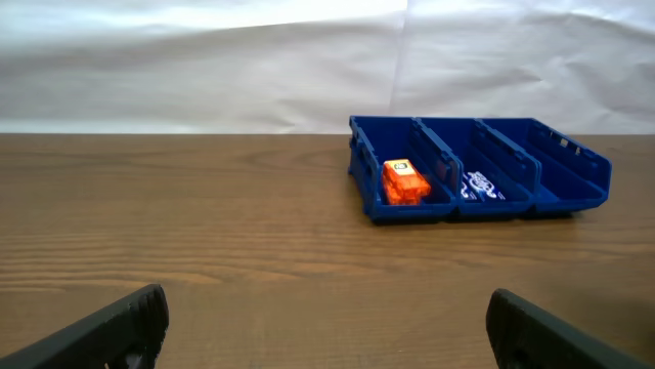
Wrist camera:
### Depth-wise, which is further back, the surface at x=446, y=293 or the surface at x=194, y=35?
surface at x=194, y=35

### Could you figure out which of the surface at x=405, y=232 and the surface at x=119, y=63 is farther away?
surface at x=119, y=63

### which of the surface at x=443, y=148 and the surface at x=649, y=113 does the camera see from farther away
surface at x=649, y=113

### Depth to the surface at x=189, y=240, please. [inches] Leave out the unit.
14.2

